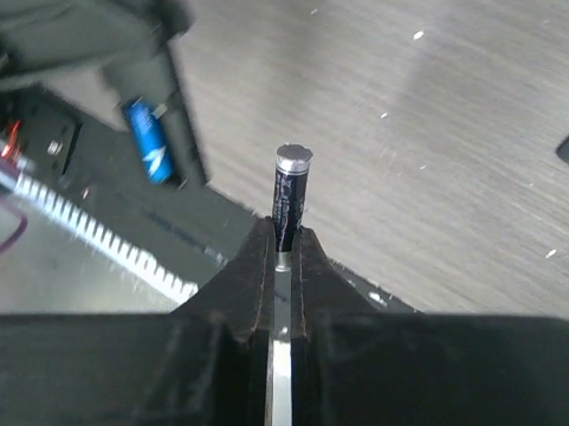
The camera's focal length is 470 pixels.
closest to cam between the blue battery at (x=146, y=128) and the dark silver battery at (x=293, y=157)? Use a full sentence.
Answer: Comparing how far the blue battery at (x=146, y=128) and the dark silver battery at (x=293, y=157) are from the camera, the nearer is the dark silver battery.
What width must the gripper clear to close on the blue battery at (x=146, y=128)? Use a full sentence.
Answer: The real-world width of the blue battery at (x=146, y=128) is close to 1.5 centimeters.
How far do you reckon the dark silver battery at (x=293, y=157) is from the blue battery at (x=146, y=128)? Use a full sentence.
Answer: The 3D distance between the dark silver battery at (x=293, y=157) and the blue battery at (x=146, y=128) comes to 11.6 centimeters.
